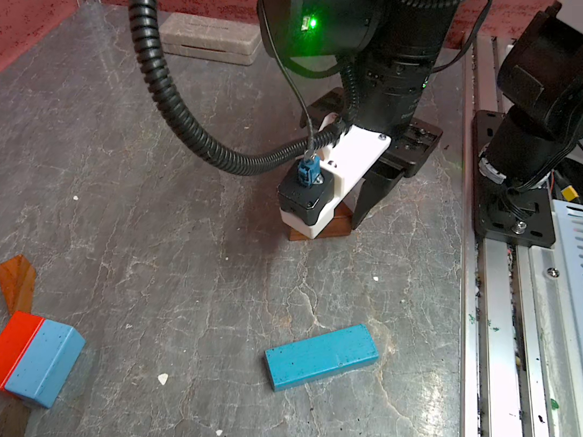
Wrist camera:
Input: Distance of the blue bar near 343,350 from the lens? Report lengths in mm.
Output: approx. 300 mm
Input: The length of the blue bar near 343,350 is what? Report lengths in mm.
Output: approx. 90 mm
